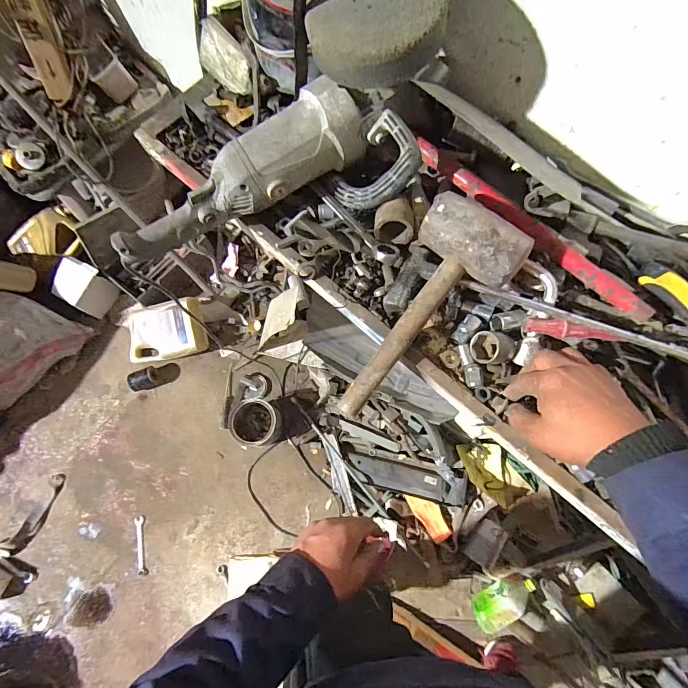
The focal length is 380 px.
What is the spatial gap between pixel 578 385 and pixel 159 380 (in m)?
1.415

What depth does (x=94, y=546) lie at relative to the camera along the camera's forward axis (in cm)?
128.3

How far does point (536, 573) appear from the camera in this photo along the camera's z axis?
1.193m

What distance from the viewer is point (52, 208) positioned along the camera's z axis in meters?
1.419

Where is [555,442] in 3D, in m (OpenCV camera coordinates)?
(0.194, 0.090, 0.343)

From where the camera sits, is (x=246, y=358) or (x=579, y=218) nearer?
(x=579, y=218)

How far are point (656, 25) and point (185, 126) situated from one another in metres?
0.600

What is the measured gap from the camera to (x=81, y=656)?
1199 millimetres

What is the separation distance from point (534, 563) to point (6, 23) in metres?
2.308

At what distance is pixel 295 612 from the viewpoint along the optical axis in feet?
1.289

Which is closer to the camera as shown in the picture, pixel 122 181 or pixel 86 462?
pixel 122 181

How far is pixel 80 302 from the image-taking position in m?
1.423

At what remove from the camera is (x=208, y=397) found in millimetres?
1419

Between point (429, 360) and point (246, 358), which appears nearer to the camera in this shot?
point (429, 360)

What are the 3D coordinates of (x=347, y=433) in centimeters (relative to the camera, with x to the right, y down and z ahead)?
(1.1, 32.7, 136.4)

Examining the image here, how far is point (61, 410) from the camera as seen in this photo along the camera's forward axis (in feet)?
4.636

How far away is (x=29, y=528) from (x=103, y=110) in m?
1.407

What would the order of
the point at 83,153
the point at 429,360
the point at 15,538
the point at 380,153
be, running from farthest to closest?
the point at 15,538 > the point at 83,153 > the point at 380,153 > the point at 429,360

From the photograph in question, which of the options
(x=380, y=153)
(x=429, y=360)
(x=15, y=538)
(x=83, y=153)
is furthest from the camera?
(x=15, y=538)

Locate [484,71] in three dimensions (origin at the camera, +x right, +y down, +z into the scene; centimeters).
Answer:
(19.4, -37.5, 51.7)

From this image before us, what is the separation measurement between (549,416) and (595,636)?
4.247ft

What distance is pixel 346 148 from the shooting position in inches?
18.71

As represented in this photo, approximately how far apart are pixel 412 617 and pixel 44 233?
1.899 m
